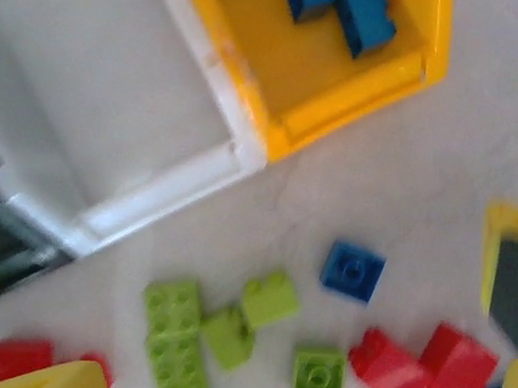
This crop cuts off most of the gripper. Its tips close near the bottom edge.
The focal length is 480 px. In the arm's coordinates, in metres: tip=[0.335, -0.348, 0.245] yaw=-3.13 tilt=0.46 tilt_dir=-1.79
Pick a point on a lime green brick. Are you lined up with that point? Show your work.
Lime green brick: pixel (270, 299)
Where the gripper would land: (262, 256)
Gap right in the picture ≈ 0.004 m
Gap up in the picture ≈ -0.022 m
Picture right, in the arm's axes = (cos(yaw), sin(yaw)) = (cos(-3.13), sin(-3.13)) = (-1.000, -0.012)
Picture up, in the arm's axes = (-sin(yaw), cos(yaw)) = (0.012, -1.000)
Move = gap right × picture right + gap up × picture up = 0.004 × (-1.000, -0.012) + (-0.022) × (0.012, -1.000) = (-0.004, 0.022) m
Goal = tip + move = (0.335, -0.348) + (-0.004, 0.022) = (0.331, -0.326) m
Distance to move = √((-0.004)² + 0.022²) = 0.022 m
Lined up (within 0.02 m)? 0.022 ≥ 0.02, so no
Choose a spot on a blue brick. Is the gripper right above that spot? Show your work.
Blue brick: pixel (350, 273)
Where the gripper would land: (262, 256)
Gap right in the picture ≈ 0.055 m
Gap up in the picture ≈ -0.010 m
Picture right, in the arm's axes = (cos(yaw), sin(yaw)) = (cos(-3.13), sin(-3.13)) = (-1.000, -0.012)
Picture up, in the arm's axes = (-sin(yaw), cos(yaw)) = (0.012, -1.000)
Move = gap right × picture right + gap up × picture up = 0.055 × (-1.000, -0.012) + (-0.010) × (0.012, -1.000) = (-0.055, 0.009) m
Goal = tip + move = (0.335, -0.348) + (-0.055, 0.009) = (0.280, -0.339) m
Distance to move = √((-0.055)² + 0.009²) = 0.056 m
Lined up (within 0.02 m)? 0.056 ≥ 0.02, so no
